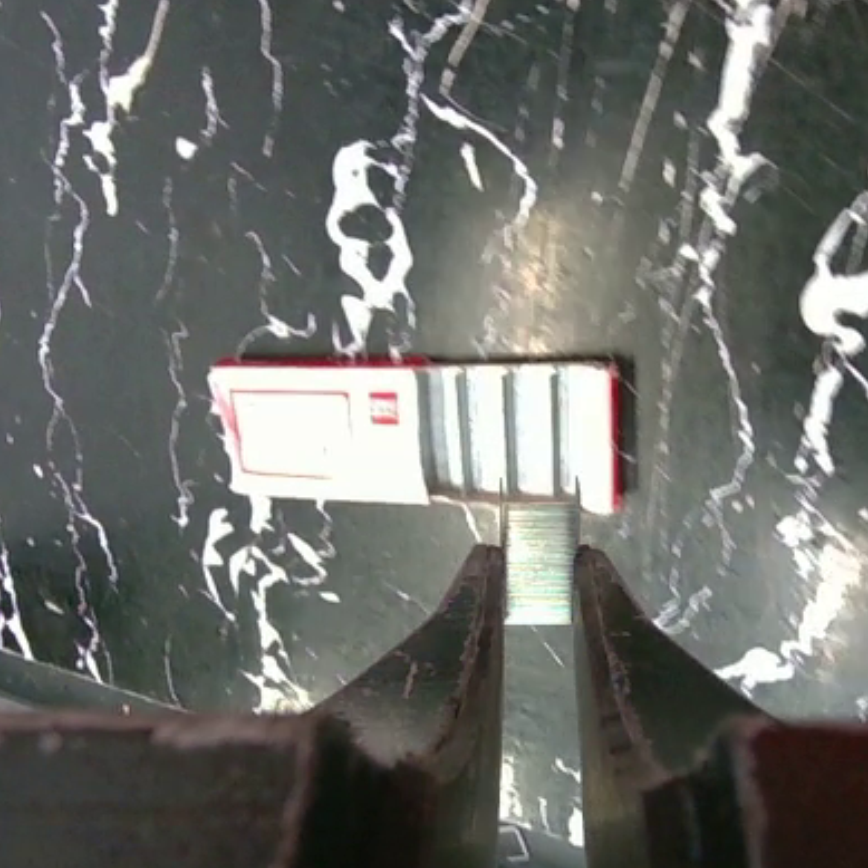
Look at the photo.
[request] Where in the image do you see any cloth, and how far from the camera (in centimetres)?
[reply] I can't see the cloth here.
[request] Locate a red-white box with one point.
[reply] x=418, y=434
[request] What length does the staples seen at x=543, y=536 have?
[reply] 1.9 cm.
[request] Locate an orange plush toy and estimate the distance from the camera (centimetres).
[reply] No orange plush toy in view, so I can't say.
